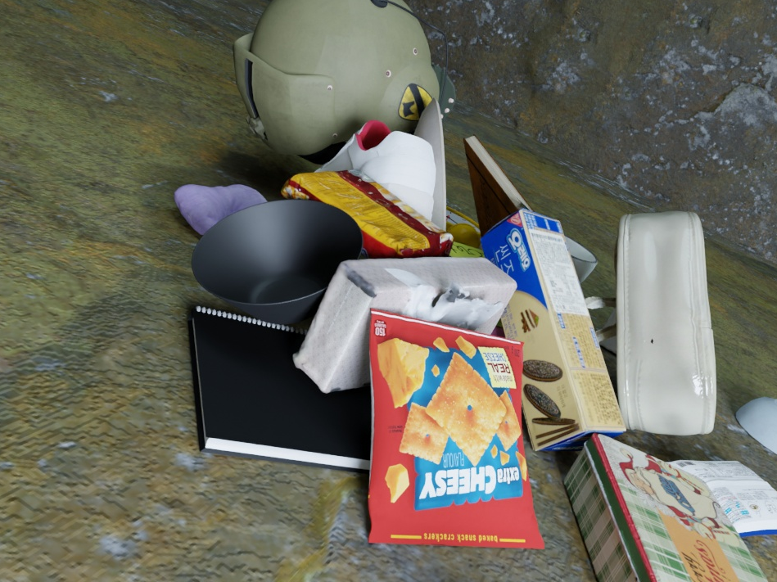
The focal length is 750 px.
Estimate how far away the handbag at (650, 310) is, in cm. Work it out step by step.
Edge pixels: (646, 212), (667, 435)
Physical span ≈ 22.6 cm
Apparent span = sqrt((667 - 646)^2 + (435 - 212)^2) = 224 px
Distance from the camera = focal length * physical span / apparent span = 750 * 22.6 / 224 = 75.7 cm
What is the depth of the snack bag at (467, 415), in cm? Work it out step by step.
Edge pixels: (455, 327), (455, 546)
Physical span ≈ 14.3 cm
Apparent span = 546 - 327 = 219 px
Distance from the camera = focal length * physical span / apparent span = 750 * 14.3 / 219 = 49.0 cm
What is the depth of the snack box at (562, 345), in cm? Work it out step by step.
Edge pixels: (514, 212), (579, 444)
Physical span ≈ 20.8 cm
Apparent span = sqrt((579 - 514)^2 + (444 - 212)^2) = 241 px
Distance from the camera = focal length * physical span / apparent span = 750 * 20.8 / 241 = 64.7 cm
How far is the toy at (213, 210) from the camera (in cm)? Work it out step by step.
Edge pixels: (188, 223), (254, 188)
Physical span ≈ 7.3 cm
Apparent span = sqrt((254 - 188)^2 + (223 - 188)^2) = 75 px
Distance from the camera = focal length * physical span / apparent span = 750 * 7.3 / 75 = 73.0 cm
